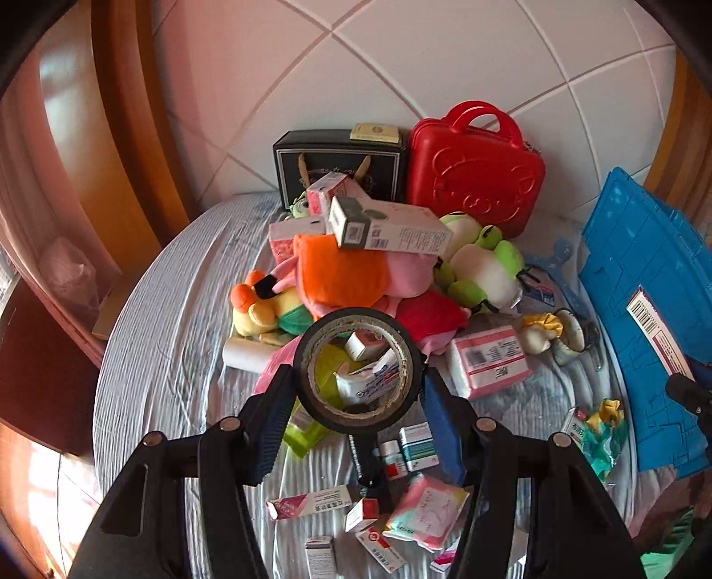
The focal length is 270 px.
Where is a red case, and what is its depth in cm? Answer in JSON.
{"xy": [483, 173], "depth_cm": 46.2}
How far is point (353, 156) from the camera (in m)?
0.502
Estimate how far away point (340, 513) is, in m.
0.270
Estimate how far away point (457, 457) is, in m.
0.066
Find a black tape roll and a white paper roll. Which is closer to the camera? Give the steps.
Black tape roll: at (345, 320), depth ≈ 12.0 cm
White paper roll: at (243, 354), depth ≈ 36.6 cm
Depths: 12.0 < 36.6
Closer to the camera: black tape roll
